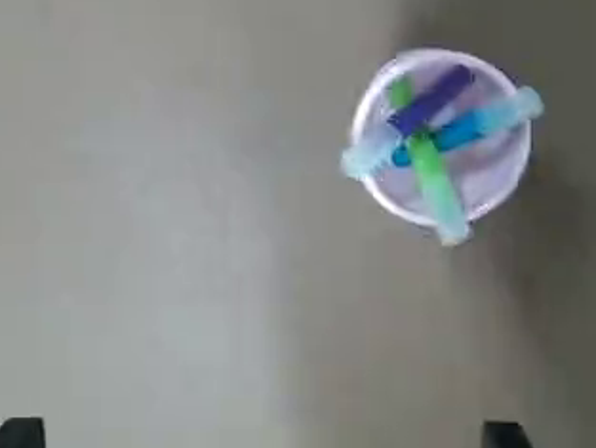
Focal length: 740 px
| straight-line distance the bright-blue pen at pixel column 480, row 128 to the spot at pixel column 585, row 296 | 17 cm. |
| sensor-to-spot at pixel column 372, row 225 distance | 49 cm. |
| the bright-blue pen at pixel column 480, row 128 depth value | 38 cm. |
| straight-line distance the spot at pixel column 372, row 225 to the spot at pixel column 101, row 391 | 23 cm. |
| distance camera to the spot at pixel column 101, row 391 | 54 cm. |
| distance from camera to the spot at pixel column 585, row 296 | 48 cm. |
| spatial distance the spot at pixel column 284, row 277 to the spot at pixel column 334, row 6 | 18 cm. |
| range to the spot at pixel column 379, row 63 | 45 cm. |
